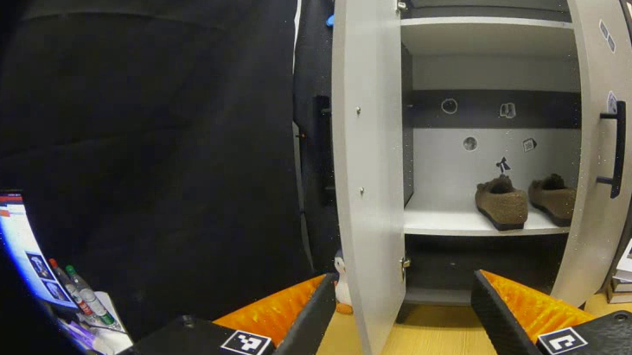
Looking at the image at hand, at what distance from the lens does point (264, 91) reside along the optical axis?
1013mm

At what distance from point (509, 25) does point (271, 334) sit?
0.594 m

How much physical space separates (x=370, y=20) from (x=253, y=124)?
77.0 cm

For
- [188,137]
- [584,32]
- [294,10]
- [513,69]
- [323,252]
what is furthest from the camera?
[323,252]

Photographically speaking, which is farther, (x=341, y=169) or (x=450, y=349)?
(x=450, y=349)

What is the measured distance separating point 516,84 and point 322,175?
0.847 metres

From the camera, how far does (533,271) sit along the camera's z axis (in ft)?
1.624

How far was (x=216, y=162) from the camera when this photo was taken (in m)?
0.906

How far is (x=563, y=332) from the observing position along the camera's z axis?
2.07 inches

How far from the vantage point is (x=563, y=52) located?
16.33 inches

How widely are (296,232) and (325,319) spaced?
1.156 metres

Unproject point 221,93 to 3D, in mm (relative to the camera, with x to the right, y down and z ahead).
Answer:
(-339, -305, 872)

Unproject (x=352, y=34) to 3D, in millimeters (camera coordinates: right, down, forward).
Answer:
(28, -171, 254)

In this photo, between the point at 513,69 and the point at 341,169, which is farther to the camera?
the point at 513,69

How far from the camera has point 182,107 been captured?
0.769 metres

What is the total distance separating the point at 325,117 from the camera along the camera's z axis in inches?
43.93

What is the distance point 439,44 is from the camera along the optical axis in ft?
1.757

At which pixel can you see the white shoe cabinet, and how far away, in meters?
(486, 35), 0.429 meters
